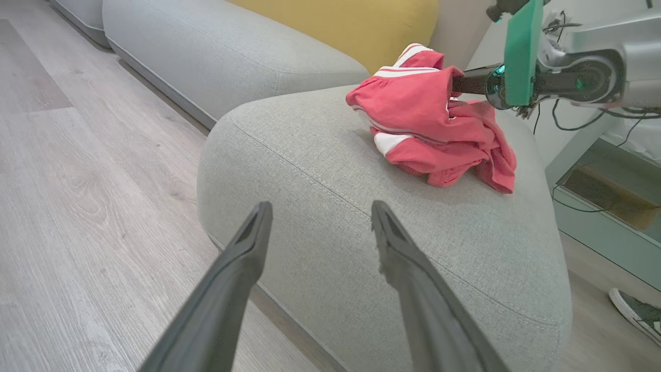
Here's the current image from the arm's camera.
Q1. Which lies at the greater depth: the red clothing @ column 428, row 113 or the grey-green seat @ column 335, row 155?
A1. the grey-green seat

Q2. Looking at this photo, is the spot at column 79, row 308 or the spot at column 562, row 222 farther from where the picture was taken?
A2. the spot at column 562, row 222

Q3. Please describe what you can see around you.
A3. In front of me is a rounded grey upholstered seat with a crumpled red and white garment on it, and another robot arm reaches in from the right to the fabric. More grey seating and a yellow cushion are behind it, and the floor has pale wood-look planks. My two gripper fingers are at the bottom of the view, and part of a dark shoe shows at the right edge.

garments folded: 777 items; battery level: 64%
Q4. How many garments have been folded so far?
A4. So far, 777 items have been folded.

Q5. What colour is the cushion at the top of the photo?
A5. Mustard yellow

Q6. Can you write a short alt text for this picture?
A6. A robot arm holds a crumpled red garment on a rounded, light grey upholstered seat.

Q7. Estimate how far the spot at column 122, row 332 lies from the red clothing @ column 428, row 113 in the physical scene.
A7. roughly 0.569 meters

